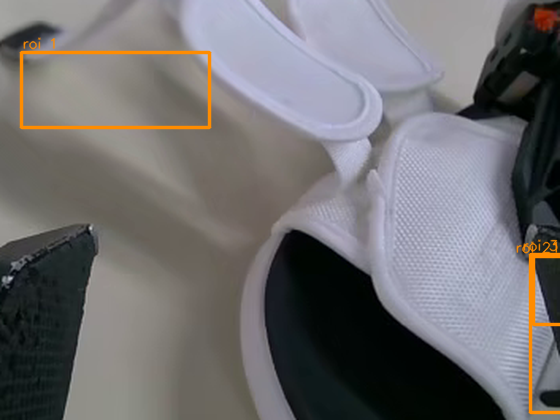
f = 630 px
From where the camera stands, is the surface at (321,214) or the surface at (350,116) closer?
The surface at (321,214).

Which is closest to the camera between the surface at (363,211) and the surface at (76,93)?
The surface at (363,211).

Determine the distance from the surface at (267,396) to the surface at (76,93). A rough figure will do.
~166 mm.

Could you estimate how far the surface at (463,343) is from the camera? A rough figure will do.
~171 mm.

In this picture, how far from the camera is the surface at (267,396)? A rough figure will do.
~181 mm.

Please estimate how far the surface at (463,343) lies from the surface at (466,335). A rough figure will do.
~3 mm.

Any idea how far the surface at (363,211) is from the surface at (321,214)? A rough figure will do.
~13 mm.

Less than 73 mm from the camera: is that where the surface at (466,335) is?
No.

